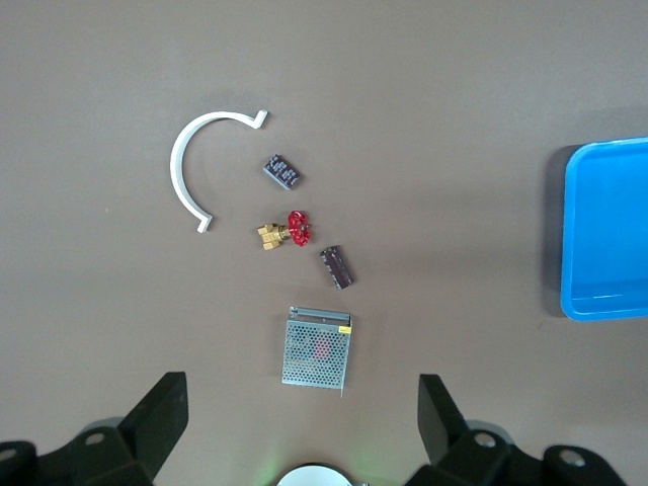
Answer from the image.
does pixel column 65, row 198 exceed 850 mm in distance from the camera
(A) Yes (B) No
B

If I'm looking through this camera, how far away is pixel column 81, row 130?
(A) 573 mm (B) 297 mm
A

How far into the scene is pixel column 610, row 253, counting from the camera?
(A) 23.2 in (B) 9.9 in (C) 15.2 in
A

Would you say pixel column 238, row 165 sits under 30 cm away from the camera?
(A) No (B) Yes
A

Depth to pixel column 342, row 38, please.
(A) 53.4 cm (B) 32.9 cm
A

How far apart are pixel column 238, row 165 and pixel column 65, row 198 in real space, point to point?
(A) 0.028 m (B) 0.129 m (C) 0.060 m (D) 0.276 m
D

